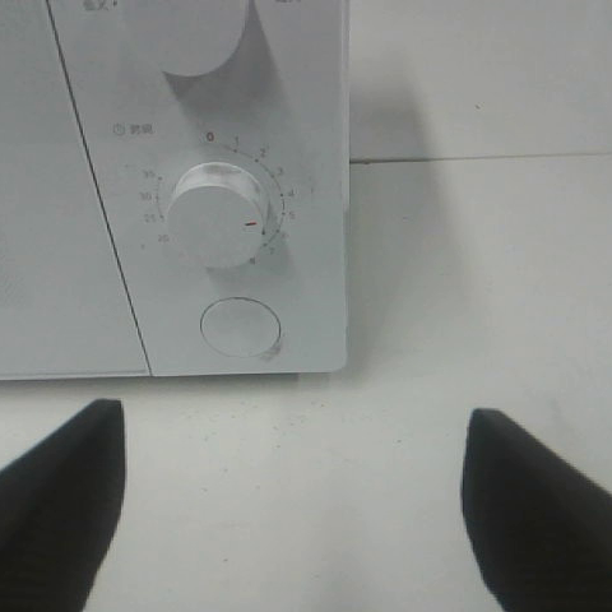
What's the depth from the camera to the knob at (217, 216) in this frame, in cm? About 23.0 centimetres from the camera.
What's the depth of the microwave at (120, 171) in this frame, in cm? About 23.7 centimetres from the camera.
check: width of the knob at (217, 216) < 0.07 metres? Yes.
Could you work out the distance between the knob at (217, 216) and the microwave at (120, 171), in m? Best guess: 0.041 metres.
